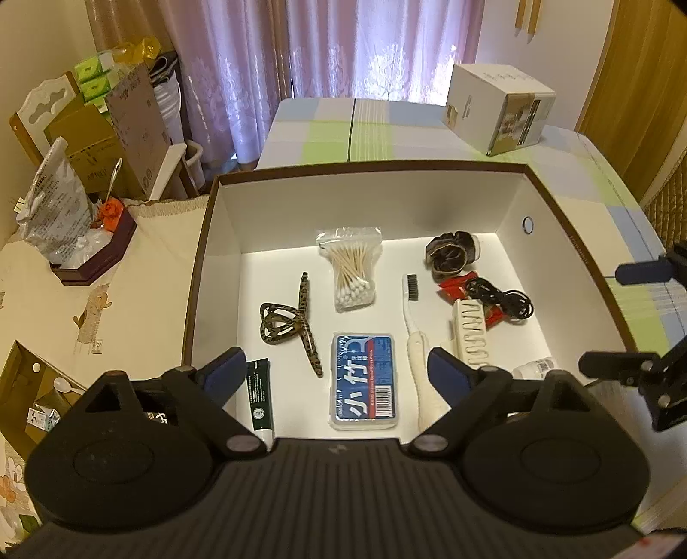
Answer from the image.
Q: whats closer to the camera point (x=204, y=66) or point (x=132, y=121)
Reply in plain English.
A: In this photo, of point (x=204, y=66) and point (x=132, y=121), the one closer to the camera is point (x=132, y=121).
Q: whats closer to the camera point (x=235, y=139) or point (x=88, y=369)
Reply in plain English.
A: In this photo, of point (x=235, y=139) and point (x=88, y=369), the one closer to the camera is point (x=88, y=369).
Q: whats closer to the camera point (x=457, y=255) or point (x=260, y=412)
Reply in plain English.
A: In this photo, of point (x=457, y=255) and point (x=260, y=412), the one closer to the camera is point (x=260, y=412).
Q: Estimate the camera's range to point (x=209, y=237). Reply in plain English.
A: The z-distance from the camera to point (x=209, y=237) is 25.2 cm.
Q: Find the real distance, not the image one, between point (x=88, y=369) and point (x=260, y=412). Reply in plain English.
A: From point (x=88, y=369) to point (x=260, y=412) it is 58.7 cm.
Q: Distance from point (x=204, y=66) to point (x=209, y=237)? Reply in plain English.
A: The distance of point (x=209, y=237) from point (x=204, y=66) is about 144.5 cm.
